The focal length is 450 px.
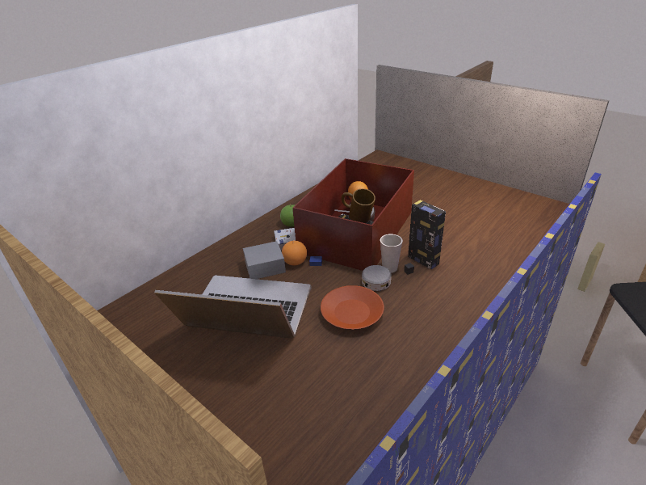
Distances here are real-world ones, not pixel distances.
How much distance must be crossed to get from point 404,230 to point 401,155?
606 mm

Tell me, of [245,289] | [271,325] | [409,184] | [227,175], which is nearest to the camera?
[271,325]

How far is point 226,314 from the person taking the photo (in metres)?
1.10

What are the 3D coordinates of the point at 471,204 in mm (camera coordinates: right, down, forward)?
(545, -138, 1672)

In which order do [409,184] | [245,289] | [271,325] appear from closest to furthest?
[271,325] → [245,289] → [409,184]

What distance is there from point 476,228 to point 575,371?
102.0 cm

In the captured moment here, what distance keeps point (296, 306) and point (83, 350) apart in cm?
52.7

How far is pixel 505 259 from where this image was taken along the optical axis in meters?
1.40

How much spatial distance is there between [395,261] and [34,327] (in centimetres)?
212.1

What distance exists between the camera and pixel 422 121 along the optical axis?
189.0cm

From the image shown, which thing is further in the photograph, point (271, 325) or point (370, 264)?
point (370, 264)

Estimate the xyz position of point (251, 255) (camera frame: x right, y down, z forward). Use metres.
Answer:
(-0.218, 0.038, 1.384)

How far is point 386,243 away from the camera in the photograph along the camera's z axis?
136.6 centimetres

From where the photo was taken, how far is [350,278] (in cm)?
135.7

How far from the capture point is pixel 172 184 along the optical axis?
148.6 centimetres

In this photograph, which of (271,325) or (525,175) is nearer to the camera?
(271,325)

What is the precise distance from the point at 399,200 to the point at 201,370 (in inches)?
31.12

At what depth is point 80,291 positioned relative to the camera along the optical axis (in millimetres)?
1369

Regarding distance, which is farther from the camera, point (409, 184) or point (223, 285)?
point (409, 184)

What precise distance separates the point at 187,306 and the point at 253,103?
2.766ft

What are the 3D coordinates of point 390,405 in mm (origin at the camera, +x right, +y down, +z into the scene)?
(148, 356, 995)

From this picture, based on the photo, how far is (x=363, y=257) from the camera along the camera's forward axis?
1353 mm

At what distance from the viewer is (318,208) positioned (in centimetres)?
153.6
